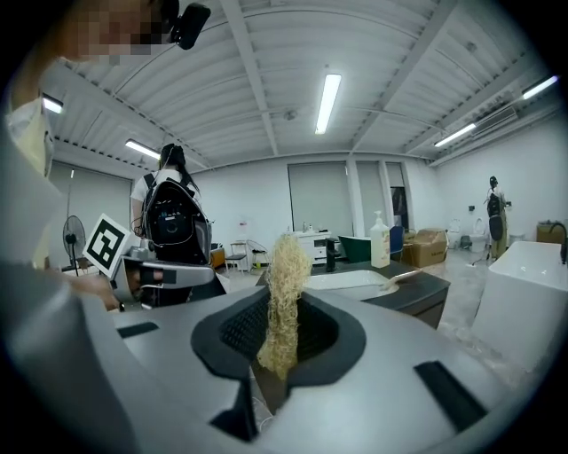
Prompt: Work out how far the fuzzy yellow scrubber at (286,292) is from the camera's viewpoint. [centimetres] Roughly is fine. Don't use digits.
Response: nine centimetres

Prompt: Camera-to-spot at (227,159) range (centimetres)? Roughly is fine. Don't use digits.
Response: three hundred twenty-four centimetres

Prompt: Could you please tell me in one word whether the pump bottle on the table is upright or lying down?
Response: Upright

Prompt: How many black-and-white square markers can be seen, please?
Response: One marker

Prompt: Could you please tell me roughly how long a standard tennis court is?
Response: A standard tennis court is about 23.8 metres long.

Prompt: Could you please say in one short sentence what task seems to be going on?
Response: The gripper seems to be holding a fibrous yellow scrubber, perhaps for washing something.

